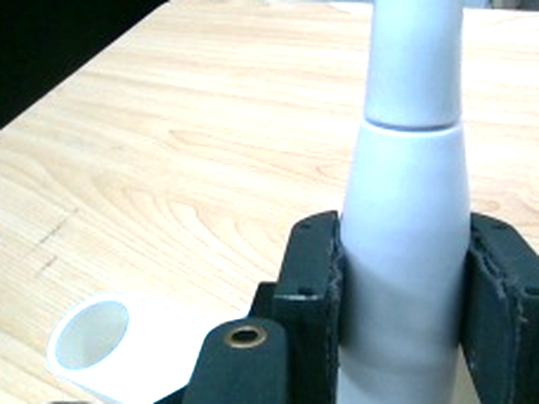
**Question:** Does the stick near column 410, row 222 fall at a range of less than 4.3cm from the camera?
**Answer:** no

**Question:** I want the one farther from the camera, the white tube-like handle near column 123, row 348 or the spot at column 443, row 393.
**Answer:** the white tube-like handle near column 123, row 348

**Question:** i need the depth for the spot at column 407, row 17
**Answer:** ~7.7cm

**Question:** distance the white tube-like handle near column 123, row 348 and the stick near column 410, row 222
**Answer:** ~7.5cm

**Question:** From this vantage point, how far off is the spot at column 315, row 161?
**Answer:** ~30.0cm

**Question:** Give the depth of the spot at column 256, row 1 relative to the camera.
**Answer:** ~46.7cm

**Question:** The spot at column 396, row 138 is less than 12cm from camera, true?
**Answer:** yes

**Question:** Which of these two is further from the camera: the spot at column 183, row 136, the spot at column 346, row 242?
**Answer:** the spot at column 183, row 136

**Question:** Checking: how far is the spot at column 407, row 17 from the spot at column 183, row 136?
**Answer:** ~29.3cm

